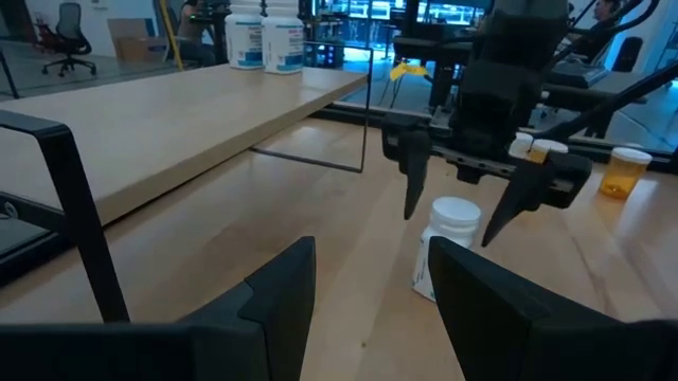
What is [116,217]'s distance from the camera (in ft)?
0.48

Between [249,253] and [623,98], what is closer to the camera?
[249,253]

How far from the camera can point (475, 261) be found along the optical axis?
3.33 inches

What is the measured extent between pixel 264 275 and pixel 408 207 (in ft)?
0.77

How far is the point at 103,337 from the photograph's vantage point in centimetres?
3.5

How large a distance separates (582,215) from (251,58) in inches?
18.80

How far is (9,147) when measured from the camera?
0.574 ft

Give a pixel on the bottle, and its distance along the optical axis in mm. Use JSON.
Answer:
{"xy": [455, 216], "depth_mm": 269}

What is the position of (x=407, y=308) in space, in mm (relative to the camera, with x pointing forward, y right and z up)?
(288, 55, -96)

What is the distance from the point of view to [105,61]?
15.306 feet

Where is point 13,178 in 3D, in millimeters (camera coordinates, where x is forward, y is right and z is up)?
(147, -142, 7)

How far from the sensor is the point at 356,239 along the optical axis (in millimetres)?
371

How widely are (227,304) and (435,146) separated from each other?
0.985 feet

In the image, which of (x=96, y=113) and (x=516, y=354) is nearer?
(x=516, y=354)

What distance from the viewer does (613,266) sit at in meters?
0.35

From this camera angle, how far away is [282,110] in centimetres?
27.5

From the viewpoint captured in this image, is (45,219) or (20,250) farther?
(20,250)

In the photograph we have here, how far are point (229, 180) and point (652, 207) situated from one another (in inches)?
23.46
